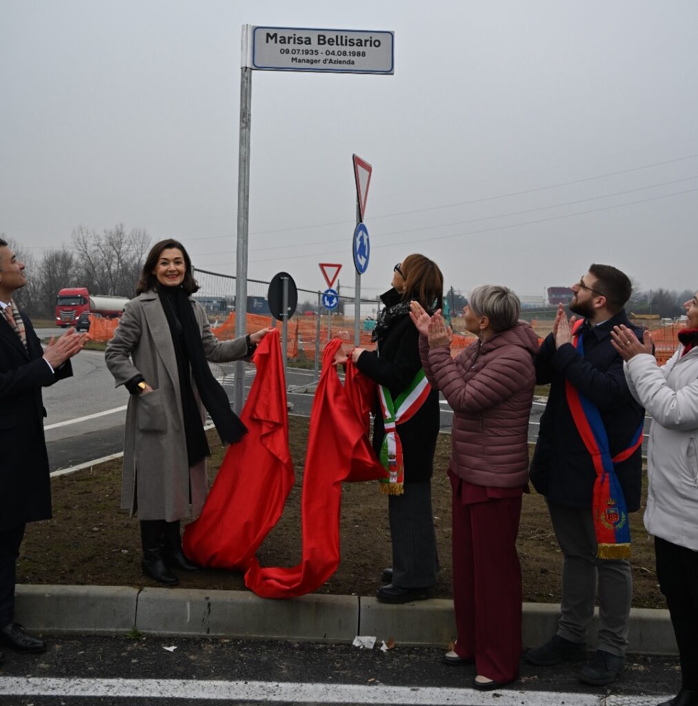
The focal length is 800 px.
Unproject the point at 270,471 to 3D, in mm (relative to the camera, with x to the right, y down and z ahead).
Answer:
(-459, 692, 4652)

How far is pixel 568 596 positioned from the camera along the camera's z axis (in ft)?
13.1

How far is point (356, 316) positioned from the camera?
8.17 meters

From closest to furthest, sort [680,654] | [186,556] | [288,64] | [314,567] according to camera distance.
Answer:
[680,654], [314,567], [186,556], [288,64]

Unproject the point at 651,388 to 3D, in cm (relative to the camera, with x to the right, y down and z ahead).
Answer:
(123, 14, 326)

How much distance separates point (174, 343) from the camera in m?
4.75

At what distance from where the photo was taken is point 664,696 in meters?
3.60

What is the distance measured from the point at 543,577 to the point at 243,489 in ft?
6.21

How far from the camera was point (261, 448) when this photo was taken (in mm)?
4707

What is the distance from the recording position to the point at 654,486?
3381 mm

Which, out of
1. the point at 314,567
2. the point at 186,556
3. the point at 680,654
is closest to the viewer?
the point at 680,654

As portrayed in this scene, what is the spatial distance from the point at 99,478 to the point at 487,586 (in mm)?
4588

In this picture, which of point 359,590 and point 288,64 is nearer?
point 359,590

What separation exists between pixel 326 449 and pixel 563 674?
5.33 ft

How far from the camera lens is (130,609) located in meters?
4.26

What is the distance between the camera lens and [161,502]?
463cm

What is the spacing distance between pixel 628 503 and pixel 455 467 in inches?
32.0

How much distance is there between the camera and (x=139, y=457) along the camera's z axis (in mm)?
4633

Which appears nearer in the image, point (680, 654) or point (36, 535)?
point (680, 654)

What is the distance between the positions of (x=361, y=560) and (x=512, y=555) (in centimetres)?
155

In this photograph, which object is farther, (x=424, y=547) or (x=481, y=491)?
(x=424, y=547)

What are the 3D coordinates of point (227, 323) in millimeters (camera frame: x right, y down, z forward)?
(-1896, -459, 12523)

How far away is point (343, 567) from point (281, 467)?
2.74 feet
